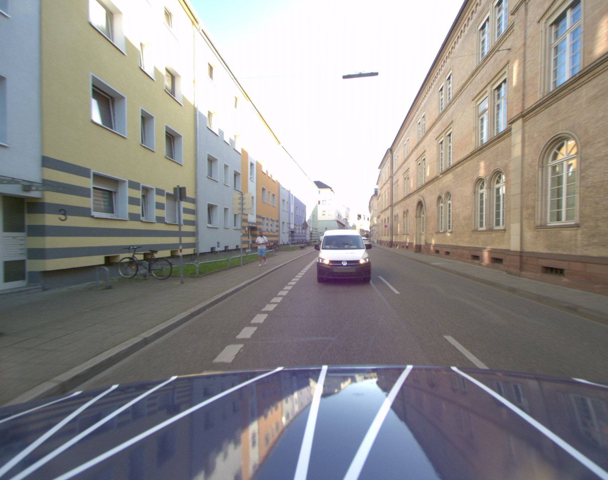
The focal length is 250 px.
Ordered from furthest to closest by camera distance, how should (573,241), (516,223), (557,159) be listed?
(516,223)
(557,159)
(573,241)

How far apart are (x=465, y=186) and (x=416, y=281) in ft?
26.3

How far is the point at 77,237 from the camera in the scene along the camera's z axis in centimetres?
742

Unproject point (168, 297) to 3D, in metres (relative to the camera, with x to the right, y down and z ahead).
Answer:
(-3.42, 1.48, 6.78)

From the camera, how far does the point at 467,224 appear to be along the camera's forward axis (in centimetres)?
1323

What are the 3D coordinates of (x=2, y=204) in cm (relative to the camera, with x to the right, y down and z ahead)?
(-679, -80, 636)

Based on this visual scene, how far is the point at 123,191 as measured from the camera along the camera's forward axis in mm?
8975

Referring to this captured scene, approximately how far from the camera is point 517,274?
335 inches

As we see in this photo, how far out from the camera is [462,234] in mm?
13731

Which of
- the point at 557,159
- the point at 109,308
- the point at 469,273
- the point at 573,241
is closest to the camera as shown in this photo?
the point at 109,308

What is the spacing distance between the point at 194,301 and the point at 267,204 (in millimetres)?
19164

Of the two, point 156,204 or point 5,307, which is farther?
point 156,204

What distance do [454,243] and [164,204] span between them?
15.8 metres

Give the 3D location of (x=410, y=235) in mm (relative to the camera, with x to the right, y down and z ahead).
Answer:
(11285, -476, 25402)

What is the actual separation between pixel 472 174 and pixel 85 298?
16355mm

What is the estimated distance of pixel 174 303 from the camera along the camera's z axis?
6204 millimetres

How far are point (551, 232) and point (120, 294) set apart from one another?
12.6 meters

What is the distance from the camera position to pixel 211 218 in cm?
1562

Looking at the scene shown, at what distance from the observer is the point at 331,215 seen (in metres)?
71.0

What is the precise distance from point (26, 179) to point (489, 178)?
15864 mm

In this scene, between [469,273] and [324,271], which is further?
[469,273]

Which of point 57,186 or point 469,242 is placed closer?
point 57,186

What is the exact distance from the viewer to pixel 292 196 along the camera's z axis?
35768mm
